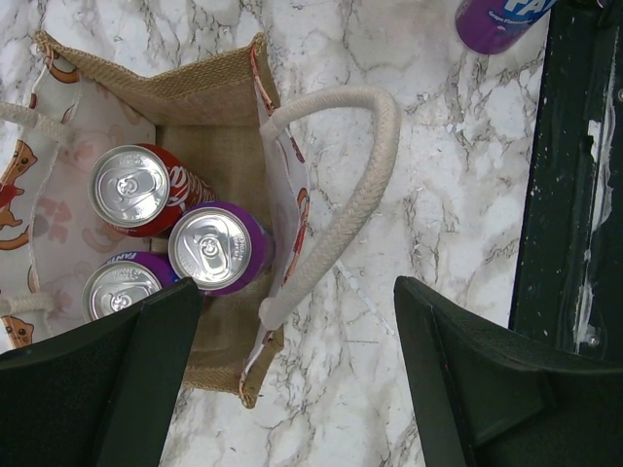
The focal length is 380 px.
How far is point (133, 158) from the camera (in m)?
0.248
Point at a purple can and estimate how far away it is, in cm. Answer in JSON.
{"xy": [219, 247], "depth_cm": 24.7}
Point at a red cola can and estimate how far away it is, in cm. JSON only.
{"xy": [141, 189], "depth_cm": 24.7}
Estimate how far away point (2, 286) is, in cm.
21.8
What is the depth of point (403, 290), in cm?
13.6
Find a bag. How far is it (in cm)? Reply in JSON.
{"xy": [217, 116], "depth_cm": 29.2}
